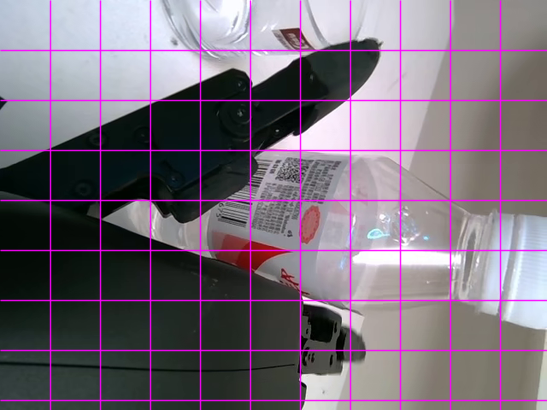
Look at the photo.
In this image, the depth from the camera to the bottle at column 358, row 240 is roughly 10.3 cm.
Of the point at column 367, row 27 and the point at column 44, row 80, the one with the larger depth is the point at column 367, row 27.
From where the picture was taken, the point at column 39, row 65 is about 13.2 cm away.
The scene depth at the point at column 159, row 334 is 6.0 cm.
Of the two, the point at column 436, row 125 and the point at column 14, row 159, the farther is the point at column 436, row 125.
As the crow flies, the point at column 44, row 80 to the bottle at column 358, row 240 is 13.7 cm.
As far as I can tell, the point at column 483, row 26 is 75.6 cm from the camera.
